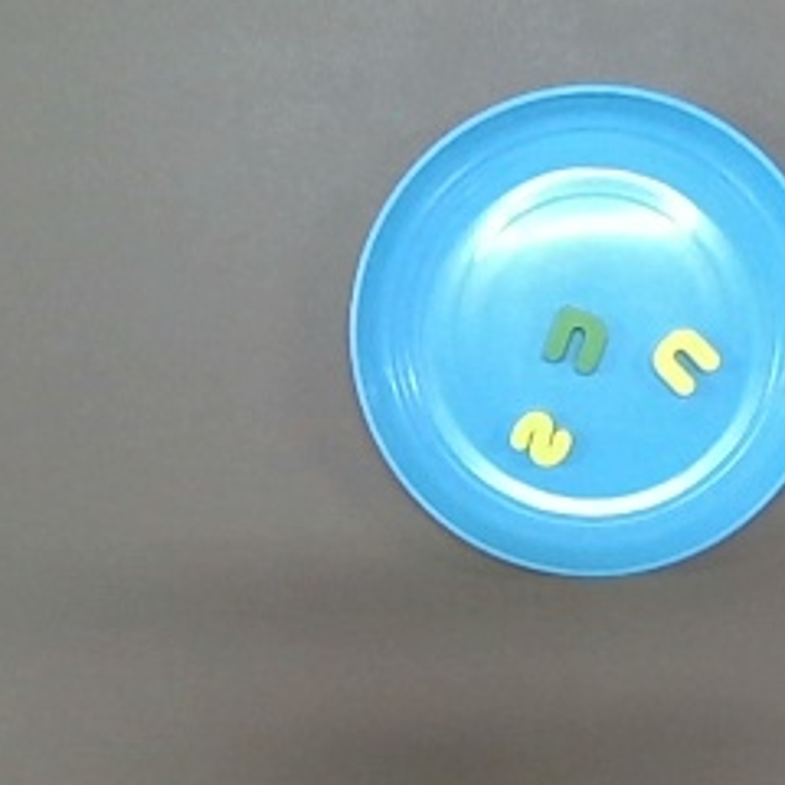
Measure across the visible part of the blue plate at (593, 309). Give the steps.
Actual size ≈ 19.7 cm
Edge pixels: (593, 86), (593, 574)
Apparent size = 574 − 86 = 488 px
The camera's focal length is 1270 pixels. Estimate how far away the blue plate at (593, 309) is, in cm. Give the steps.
Distance = focal length × actual size / apparent size = 1270 × 19.7 / 488 = 51.3 cm
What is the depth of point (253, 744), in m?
0.57
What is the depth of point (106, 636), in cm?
55.8
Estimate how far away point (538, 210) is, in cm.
52.1
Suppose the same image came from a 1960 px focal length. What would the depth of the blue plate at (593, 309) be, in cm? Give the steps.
Distance = focal length × actual size / apparent size = 1960 × 19.7 / 488 = 79.1 cm
